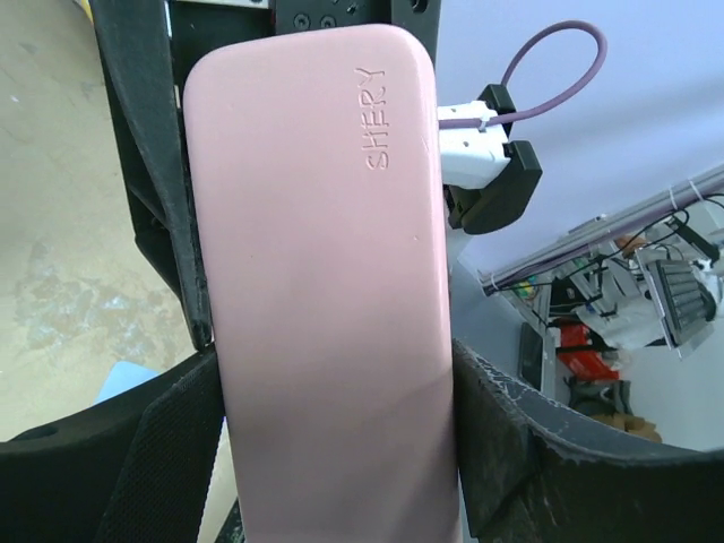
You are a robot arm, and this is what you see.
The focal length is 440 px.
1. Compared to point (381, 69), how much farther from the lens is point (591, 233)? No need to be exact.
It's 77 centimetres farther away.
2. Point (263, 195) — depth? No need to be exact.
Somewhere near 11 centimetres.
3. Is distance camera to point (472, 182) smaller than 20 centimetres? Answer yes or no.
no
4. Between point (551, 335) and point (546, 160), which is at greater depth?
Point (551, 335) sits farther back.
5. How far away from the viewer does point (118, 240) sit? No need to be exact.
The camera is 52 centimetres from point (118, 240).
